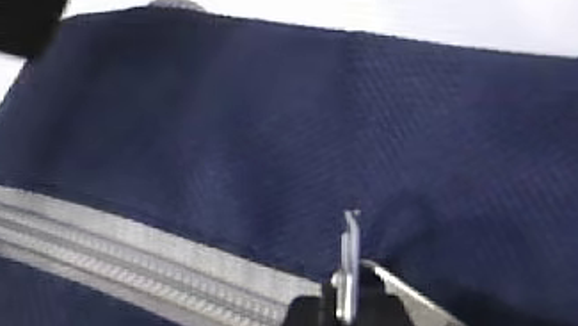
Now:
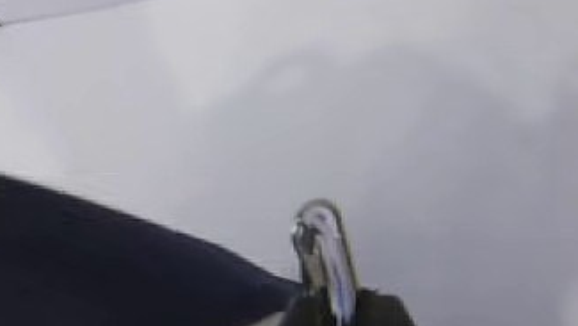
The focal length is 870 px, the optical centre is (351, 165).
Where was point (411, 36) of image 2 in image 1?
out of view
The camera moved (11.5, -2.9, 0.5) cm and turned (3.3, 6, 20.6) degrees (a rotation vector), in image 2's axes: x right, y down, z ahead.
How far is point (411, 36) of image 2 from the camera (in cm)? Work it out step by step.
Match in image 1: out of view, so can't triangulate
Depth ~ 40.6 cm
